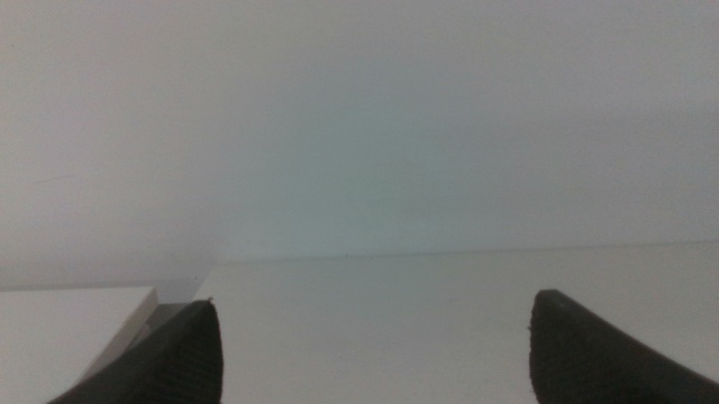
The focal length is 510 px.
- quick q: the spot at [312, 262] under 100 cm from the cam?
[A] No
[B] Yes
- B
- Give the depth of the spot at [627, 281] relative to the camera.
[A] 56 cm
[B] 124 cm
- A
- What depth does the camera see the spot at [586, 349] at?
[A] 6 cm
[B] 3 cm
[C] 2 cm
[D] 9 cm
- D
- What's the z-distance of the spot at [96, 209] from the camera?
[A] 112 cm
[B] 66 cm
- B
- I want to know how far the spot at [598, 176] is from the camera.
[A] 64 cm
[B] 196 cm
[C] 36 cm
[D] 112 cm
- A
